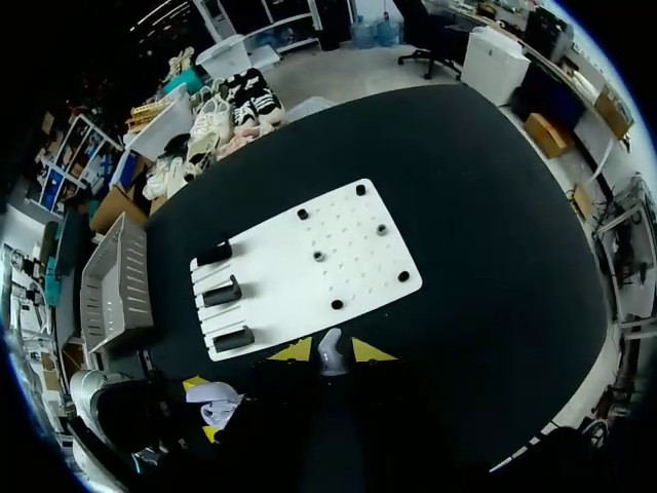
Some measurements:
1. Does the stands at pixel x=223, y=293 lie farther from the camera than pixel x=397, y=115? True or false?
False
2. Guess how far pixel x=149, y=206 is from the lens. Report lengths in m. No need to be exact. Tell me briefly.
Pixel x=149, y=206 sits 1.12 m from the camera.
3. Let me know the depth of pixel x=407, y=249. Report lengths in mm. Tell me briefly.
Along the camera's viewing axis, pixel x=407, y=249 is 244 mm out.
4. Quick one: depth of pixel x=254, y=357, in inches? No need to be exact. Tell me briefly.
Pixel x=254, y=357 lies at roughly 10 in from the camera.
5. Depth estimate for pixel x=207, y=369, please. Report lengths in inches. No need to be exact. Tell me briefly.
Looking through the camera, pixel x=207, y=369 is about 10 in away.
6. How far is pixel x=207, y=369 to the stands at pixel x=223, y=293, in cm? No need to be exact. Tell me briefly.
Between pixel x=207, y=369 and the stands at pixel x=223, y=293, the distance is 13 cm.
